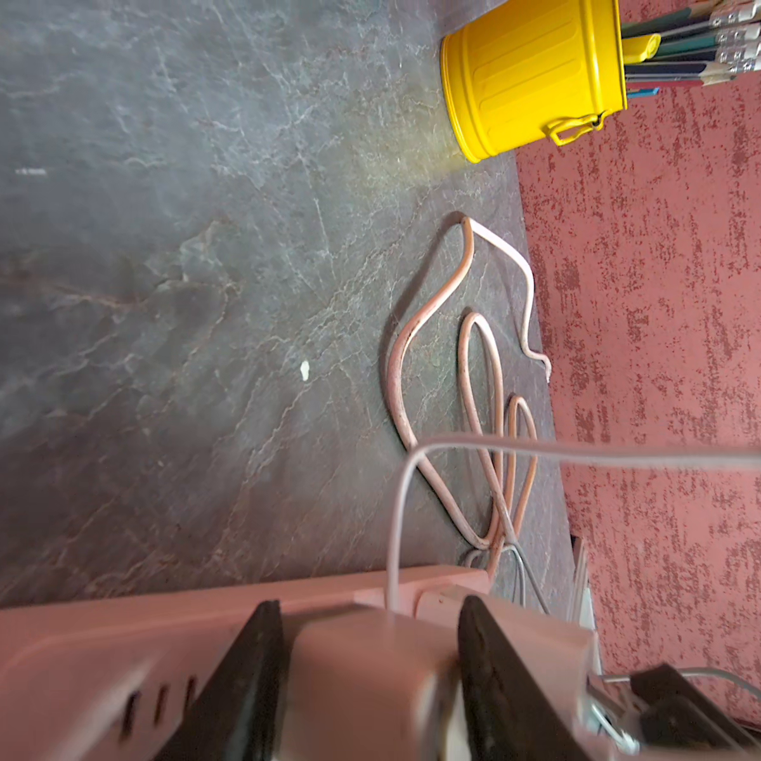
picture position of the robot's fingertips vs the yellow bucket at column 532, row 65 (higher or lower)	lower
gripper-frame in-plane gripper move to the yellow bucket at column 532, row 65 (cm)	11 to the right / 13 up
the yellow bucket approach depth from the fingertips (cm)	29
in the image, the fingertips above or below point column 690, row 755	above
